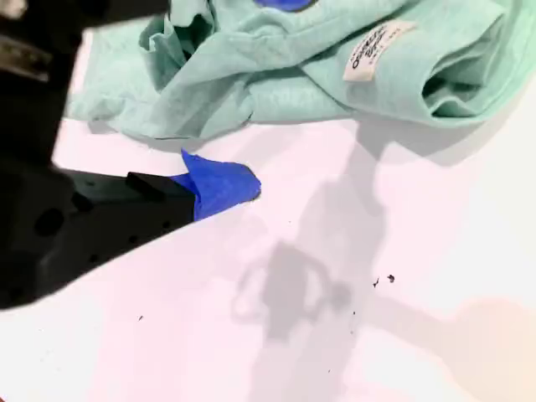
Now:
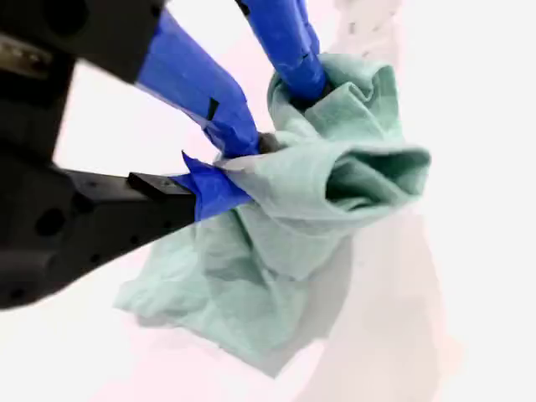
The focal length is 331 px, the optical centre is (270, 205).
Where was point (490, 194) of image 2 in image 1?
out of view
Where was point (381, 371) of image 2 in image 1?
[377, 161]
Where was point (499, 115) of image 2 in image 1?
out of view
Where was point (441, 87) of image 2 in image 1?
out of view
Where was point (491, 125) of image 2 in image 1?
out of view
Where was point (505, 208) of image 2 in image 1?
out of view
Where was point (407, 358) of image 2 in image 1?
[403, 145]
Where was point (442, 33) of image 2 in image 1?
out of view
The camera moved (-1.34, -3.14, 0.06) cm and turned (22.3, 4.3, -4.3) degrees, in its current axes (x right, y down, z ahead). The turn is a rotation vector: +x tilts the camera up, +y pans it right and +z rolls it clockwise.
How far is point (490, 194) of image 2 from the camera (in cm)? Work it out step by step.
Same point in image 1: out of view, so can't triangulate
Depth ≈ 14.4 cm
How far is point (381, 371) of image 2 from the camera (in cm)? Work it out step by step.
Same point in image 1: (377, 161)
Lens distortion: small
With the camera's turn undone = (377, 161) rotated by (-22.3, -4.3, 4.3) degrees = (351, 299)
Parallax in y = 299 − 371 = -72 px
Pixels from centre = 299 − 205 = 94 px
Depth = (focal length × move down − pixels from centre × move ahead) / parallax = (331 × (-3.14) − 94 × 0.06) / (-72) = (-1039.34 − 5.64) / (-72) = -1044.98 / (-72) = 14.5 cm
